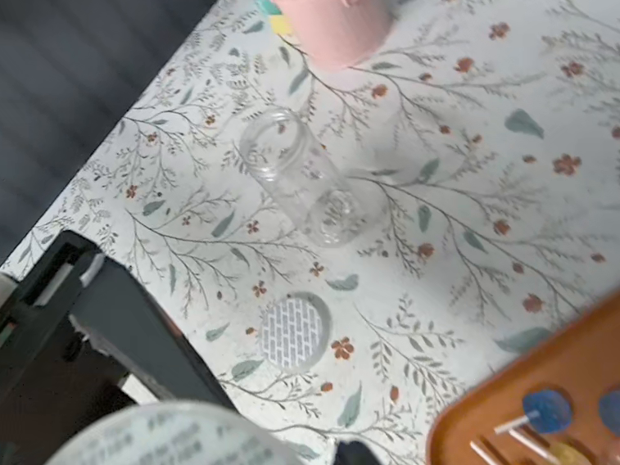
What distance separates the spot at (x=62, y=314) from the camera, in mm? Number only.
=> 154
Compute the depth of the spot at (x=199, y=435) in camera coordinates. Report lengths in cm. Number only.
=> 8.1
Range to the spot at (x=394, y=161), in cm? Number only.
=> 50.4
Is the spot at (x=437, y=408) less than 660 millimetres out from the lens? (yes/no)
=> yes
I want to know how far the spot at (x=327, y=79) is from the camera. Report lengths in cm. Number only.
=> 58.7
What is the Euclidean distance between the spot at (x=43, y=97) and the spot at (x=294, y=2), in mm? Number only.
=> 395
